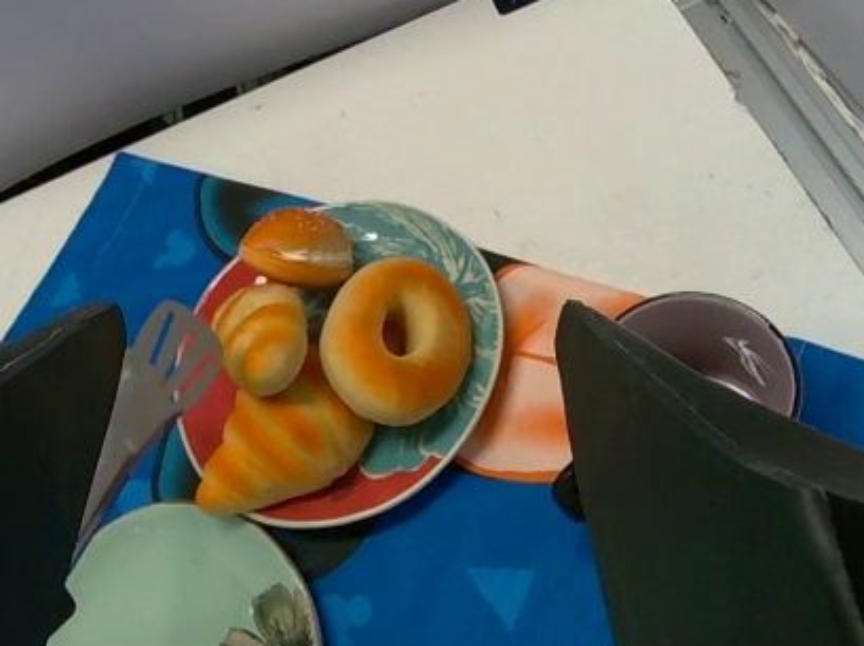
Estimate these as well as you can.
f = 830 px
After an up-down flip of the picture, where would the doughnut sit relative to the striped roll: left or right?
Answer: right
If the camera rolled a full turn around its lens axis, which side of the image would the striped roll be on, right or left?
Answer: left
If the camera were level and pointing due north, would the round bun be toward the west or east?
Answer: west
